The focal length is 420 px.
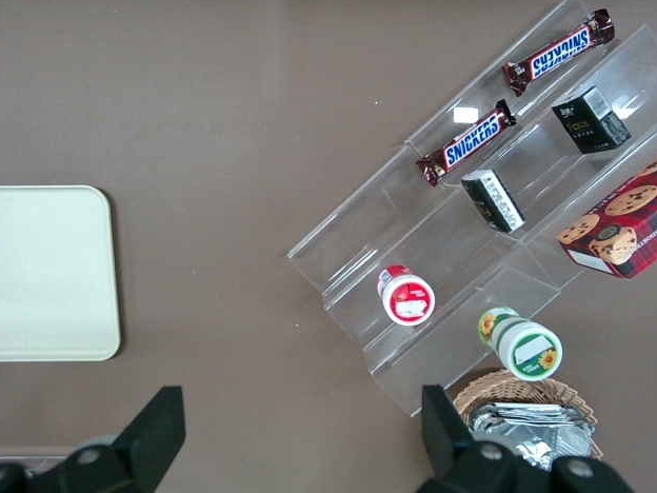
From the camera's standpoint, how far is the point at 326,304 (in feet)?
1.938

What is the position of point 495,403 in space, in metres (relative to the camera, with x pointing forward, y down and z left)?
(0.581, 0.219, -0.231)

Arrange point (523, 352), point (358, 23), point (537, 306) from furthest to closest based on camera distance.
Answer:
point (358, 23) > point (537, 306) > point (523, 352)

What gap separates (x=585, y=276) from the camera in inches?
23.47

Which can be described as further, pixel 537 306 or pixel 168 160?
pixel 168 160

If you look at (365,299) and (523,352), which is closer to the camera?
(523,352)

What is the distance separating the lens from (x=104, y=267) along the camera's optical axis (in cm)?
60.5

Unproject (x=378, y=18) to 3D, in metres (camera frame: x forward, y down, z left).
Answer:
(0.553, -0.301, -0.066)

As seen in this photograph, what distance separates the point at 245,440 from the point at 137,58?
57.1 cm

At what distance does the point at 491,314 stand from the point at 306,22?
435mm

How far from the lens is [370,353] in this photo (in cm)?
55.2

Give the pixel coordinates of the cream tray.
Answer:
[45, 271]

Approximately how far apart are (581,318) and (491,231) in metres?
0.188

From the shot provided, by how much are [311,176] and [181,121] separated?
0.191 m

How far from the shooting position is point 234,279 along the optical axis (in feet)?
1.990

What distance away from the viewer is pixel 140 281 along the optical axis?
23.98 inches

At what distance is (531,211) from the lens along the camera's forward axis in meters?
0.573

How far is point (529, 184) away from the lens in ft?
1.895
